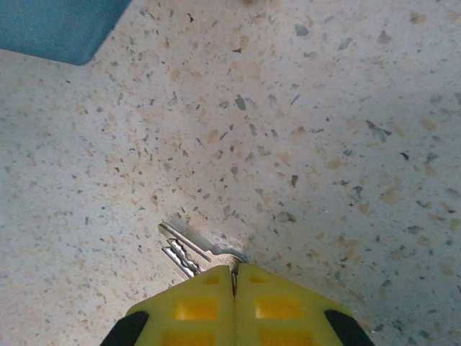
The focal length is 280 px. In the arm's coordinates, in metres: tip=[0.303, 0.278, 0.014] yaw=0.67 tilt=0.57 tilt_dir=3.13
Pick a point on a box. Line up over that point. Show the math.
Box: at (58, 24)
Where the gripper would land: (242, 273)
Gap right in the picture ≈ -0.060 m
Gap up in the picture ≈ 0.087 m
Picture right, in the arm's axes = (cos(yaw), sin(yaw)) = (cos(0.67), sin(0.67)) = (0.784, 0.621)
Picture up, in the arm's axes = (-sin(yaw), cos(yaw)) = (-0.621, 0.784)
Move = gap right × picture right + gap up × picture up = -0.060 × (0.784, 0.621) + 0.087 × (-0.621, 0.784) = (-0.101, 0.031) m
Target = tip + move = (0.303, 0.278) + (-0.101, 0.031) = (0.202, 0.309) m
Length of the move = √((-0.101)² + 0.031²) = 0.106 m
Lined up already (within 0.02 m)? 0.106 ≥ 0.02, so no
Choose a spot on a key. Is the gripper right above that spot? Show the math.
Key: at (189, 249)
Where the gripper would land: (242, 273)
Gap right in the picture ≈ -0.023 m
Gap up in the picture ≈ 0.005 m
Picture right, in the arm's axes = (cos(yaw), sin(yaw)) = (cos(0.67), sin(0.67)) = (0.784, 0.621)
Picture up, in the arm's axes = (-sin(yaw), cos(yaw)) = (-0.621, 0.784)
Move = gap right × picture right + gap up × picture up = -0.023 × (0.784, 0.621) + 0.005 × (-0.621, 0.784) = (-0.021, -0.010) m
Target = tip + move = (0.303, 0.278) + (-0.021, -0.010) = (0.282, 0.268) m
Length of the move = √((-0.021)² + (-0.010)²) = 0.023 m
Lined up (within 0.02 m)? 0.023 ≥ 0.02, so no
